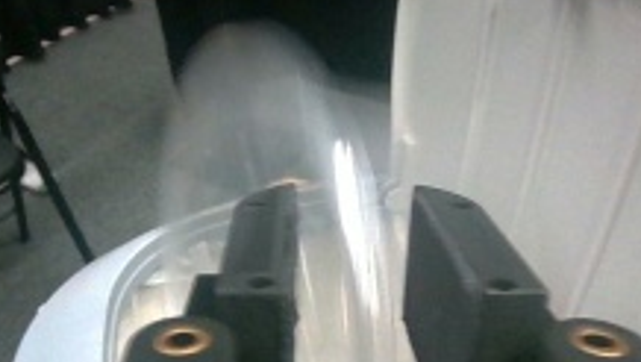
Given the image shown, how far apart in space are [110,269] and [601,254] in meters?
0.172

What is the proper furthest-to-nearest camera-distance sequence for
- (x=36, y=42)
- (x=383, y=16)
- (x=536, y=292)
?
1. (x=36, y=42)
2. (x=383, y=16)
3. (x=536, y=292)

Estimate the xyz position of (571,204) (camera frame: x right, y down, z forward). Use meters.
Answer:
(0.067, 0.007, 0.173)

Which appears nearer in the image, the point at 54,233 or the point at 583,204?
the point at 583,204

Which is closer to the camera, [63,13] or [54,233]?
[54,233]

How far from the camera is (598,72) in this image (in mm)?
154

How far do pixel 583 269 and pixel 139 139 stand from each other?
169.8cm

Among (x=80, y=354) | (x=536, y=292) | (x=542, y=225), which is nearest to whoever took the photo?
(x=536, y=292)

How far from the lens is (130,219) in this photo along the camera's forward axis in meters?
1.510

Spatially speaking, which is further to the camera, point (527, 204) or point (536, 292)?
point (527, 204)

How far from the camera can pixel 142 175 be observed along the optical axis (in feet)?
5.371

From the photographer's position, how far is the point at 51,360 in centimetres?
21.0

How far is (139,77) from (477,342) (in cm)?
207.9

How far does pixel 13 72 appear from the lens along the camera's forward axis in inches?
83.32

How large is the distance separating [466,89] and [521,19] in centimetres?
4.0

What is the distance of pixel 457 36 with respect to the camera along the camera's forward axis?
21.1cm

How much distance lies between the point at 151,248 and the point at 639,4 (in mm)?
190

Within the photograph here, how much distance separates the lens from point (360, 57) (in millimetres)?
1424

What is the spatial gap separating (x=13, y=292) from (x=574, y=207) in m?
1.399

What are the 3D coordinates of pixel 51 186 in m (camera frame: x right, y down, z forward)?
(-0.481, 0.011, 1.117)

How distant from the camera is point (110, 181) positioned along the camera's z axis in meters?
1.629

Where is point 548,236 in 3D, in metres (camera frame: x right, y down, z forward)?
(0.066, 0.016, 0.186)

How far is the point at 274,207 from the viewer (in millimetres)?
105
